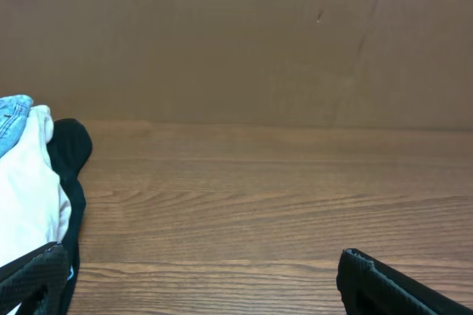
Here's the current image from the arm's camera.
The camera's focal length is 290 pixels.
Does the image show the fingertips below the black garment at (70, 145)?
Yes.
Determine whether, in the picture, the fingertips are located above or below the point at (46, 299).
Above.
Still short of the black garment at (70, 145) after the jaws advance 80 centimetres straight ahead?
No.
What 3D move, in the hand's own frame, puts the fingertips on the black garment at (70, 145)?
21.6 centimetres to the left; 11.0 centimetres down; 34.6 centimetres forward.
